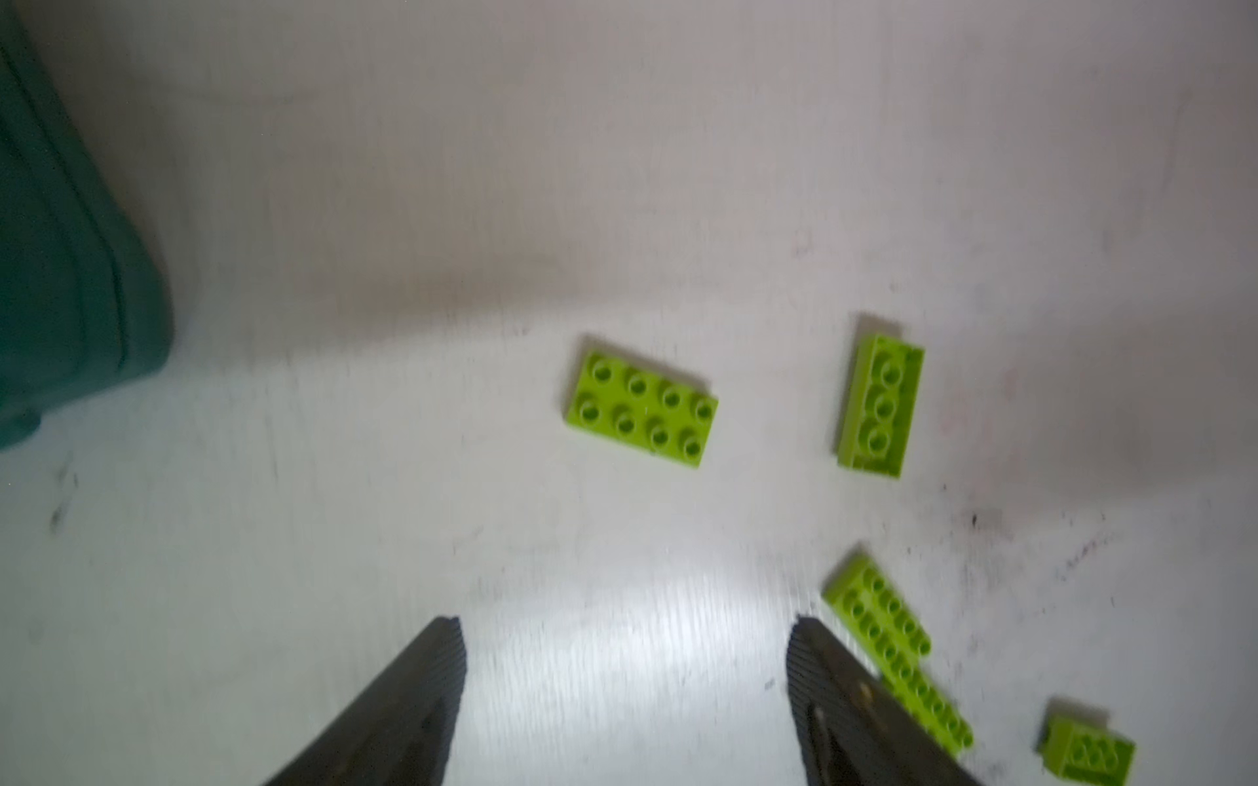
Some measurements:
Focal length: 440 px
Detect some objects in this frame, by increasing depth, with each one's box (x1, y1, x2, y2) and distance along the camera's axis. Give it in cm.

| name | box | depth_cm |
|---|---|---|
| green toy brick | [566, 350, 718, 467] | 18.5 |
| green toy brick | [836, 335, 924, 478] | 22.0 |
| green toy brick | [823, 553, 932, 676] | 22.3 |
| green toy brick | [883, 662, 974, 758] | 23.2 |
| green toy brick | [1040, 716, 1135, 786] | 26.8 |

